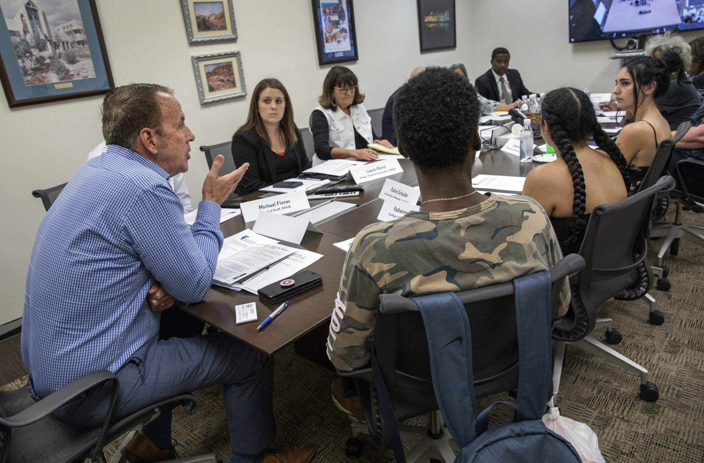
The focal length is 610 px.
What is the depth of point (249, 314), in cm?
154.6
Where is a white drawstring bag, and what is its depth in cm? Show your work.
Location: (575, 435)
Edges: (547, 411), (605, 462)
Size in the image = √((605 - 547)² + (462 - 411)²) = 77 px
True size ≈ 21.7 cm
Distance = focal length × true size / size in the image = 610 × 21.7 / 77 = 171.9 cm
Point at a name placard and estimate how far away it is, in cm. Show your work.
Location: (274, 205)
Edges: (242, 211), (307, 199)
Size in the image = √((307 - 242)² + (211 - 199)²) = 66 px
True size ≈ 25.5 cm
Distance = focal length × true size / size in the image = 610 × 25.5 / 66 = 235.7 cm
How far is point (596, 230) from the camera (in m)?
1.676
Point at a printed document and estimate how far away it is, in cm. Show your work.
Location: (248, 261)
Edges: (212, 277), (291, 248)
Size in the image = √((291 - 212)² + (277 - 248)²) = 84 px
True size ≈ 25.2 cm
Distance = focal length × true size / size in the image = 610 × 25.2 / 84 = 183.0 cm
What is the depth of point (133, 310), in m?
1.573
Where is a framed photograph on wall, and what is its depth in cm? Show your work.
Location: (219, 76)
Edges: (193, 65), (246, 89)
Size in the image = √((246 - 193)² + (89 - 65)²) = 58 px
True size ≈ 35.9 cm
Distance = focal length × true size / size in the image = 610 × 35.9 / 58 = 377.6 cm
